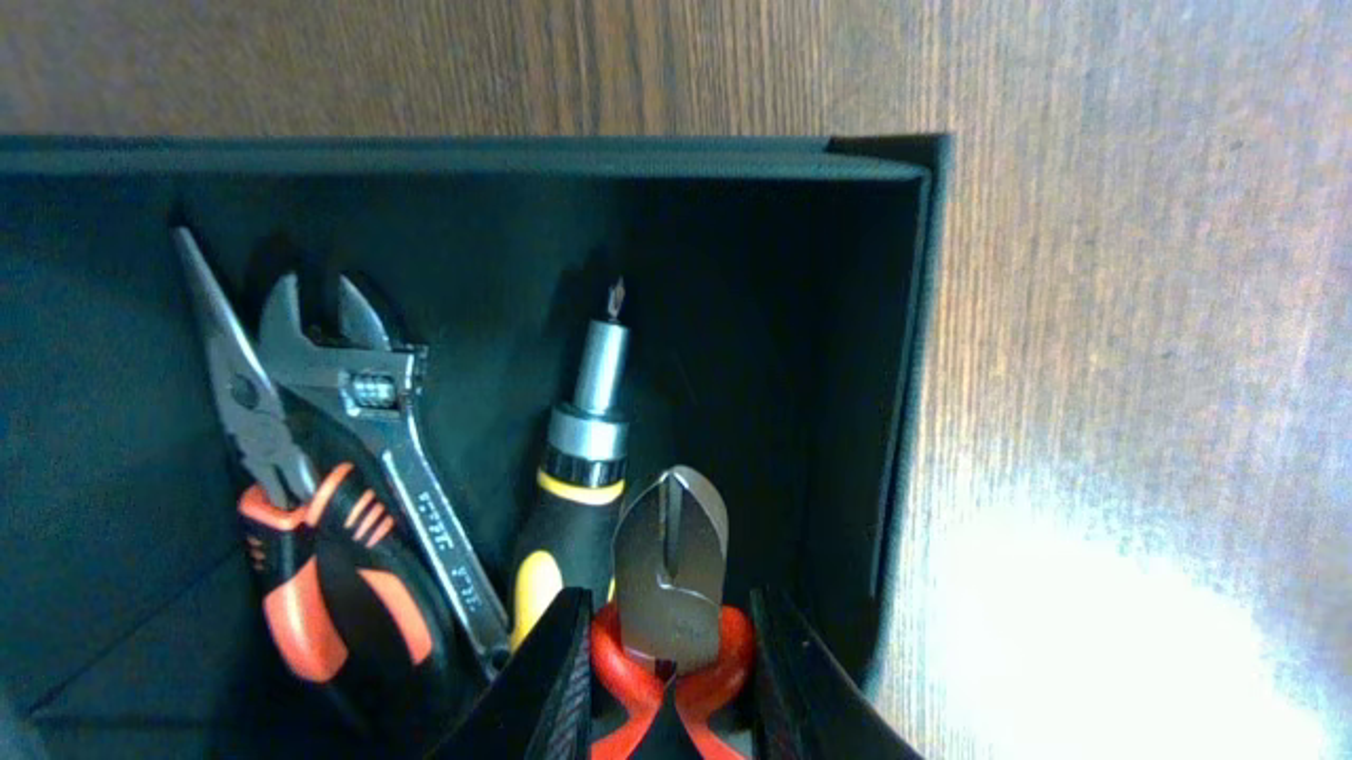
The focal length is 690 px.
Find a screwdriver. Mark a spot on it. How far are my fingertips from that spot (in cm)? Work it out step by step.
Where the fingertips would meet: at (670, 623), depth ≈ 9.5 cm
Screwdriver: at (579, 476), depth ≈ 18.4 cm
Ahead = object depth - fingertip depth = 18.4 - 9.5 = 8.9 cm
Right of the fingertips ≈ -2.5 cm
Down from the fingertips ≈ -0.8 cm
Total distance = √(ahead² + right² + down²) = √(8.9² + (-2.5)² + (-0.8)²) = 9.3 cm
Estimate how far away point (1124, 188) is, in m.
0.180
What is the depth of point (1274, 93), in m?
0.172
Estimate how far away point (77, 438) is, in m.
0.157
